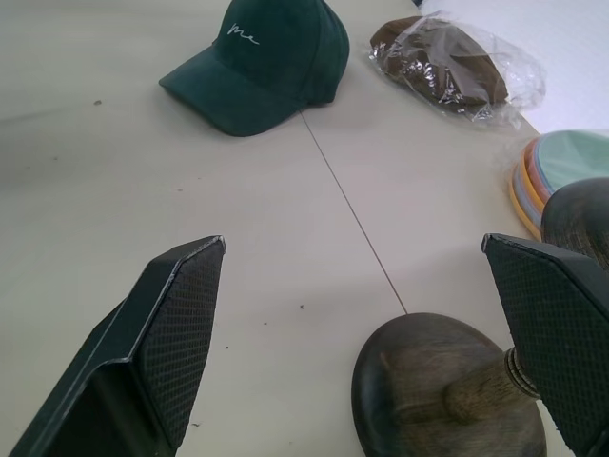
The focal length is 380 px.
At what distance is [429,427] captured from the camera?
27.1 centimetres

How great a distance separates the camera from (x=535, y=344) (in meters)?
0.080

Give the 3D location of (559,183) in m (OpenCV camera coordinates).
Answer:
(0.303, -0.052, 0.433)

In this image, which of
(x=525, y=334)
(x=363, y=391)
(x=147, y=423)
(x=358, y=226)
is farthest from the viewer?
(x=358, y=226)

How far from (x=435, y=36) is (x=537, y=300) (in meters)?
0.614

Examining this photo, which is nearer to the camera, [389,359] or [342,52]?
[389,359]

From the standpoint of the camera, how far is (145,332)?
0.060m

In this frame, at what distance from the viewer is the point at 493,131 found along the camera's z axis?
583 mm

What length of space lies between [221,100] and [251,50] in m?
0.071

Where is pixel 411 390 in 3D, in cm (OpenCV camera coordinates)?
(8.6, 12.4, 28.5)

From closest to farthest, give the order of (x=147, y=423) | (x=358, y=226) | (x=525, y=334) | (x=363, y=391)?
(x=147, y=423), (x=525, y=334), (x=363, y=391), (x=358, y=226)

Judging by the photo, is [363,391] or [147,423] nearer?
[147,423]

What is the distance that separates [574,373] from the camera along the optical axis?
0.068 meters

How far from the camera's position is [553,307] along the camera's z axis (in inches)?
2.90

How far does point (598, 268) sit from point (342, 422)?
24.6 centimetres

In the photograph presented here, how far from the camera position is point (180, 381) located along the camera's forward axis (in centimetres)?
7.1

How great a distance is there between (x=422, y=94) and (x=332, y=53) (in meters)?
0.163

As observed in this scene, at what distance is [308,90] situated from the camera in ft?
1.590

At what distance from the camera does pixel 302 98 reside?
48.5cm

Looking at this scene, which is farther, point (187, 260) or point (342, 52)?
point (342, 52)

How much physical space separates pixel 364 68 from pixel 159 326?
0.629 m

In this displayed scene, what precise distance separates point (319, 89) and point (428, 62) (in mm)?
194

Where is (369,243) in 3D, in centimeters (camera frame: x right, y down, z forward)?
(7.2, 1.6, 38.3)
